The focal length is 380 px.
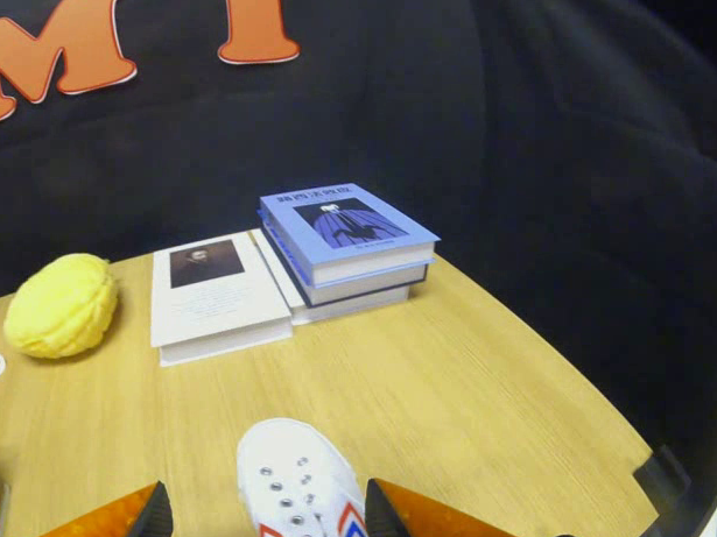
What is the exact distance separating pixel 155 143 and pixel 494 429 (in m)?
0.739

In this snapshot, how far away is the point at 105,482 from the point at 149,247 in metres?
0.594

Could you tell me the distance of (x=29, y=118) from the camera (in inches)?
18.44

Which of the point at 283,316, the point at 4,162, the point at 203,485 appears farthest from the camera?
the point at 4,162

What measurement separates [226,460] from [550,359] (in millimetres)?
361

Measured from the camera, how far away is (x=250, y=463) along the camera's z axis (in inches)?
9.13

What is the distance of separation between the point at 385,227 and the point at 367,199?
12.0cm

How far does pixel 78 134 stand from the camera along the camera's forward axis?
539mm

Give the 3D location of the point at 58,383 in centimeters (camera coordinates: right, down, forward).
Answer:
(-35.2, 14.7, 33.1)

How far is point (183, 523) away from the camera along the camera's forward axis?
204 mm

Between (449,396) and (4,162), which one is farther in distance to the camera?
(4,162)

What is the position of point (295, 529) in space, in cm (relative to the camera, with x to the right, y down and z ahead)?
(-3.0, 18.5, 18.4)

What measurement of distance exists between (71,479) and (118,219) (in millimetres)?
594

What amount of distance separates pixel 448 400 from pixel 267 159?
62.0 centimetres

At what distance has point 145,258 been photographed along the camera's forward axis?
0.636 metres

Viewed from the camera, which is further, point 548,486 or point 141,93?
point 141,93

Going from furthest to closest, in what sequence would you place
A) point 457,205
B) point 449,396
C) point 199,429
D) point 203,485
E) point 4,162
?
point 457,205 → point 4,162 → point 449,396 → point 199,429 → point 203,485

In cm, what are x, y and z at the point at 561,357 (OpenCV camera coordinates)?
(24.1, 10.1, 39.0)

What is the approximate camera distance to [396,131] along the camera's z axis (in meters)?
0.812

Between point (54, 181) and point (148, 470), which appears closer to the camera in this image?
point (148, 470)

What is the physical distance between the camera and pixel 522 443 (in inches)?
11.34

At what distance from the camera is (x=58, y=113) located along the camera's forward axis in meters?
0.498

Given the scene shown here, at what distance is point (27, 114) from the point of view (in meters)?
0.463
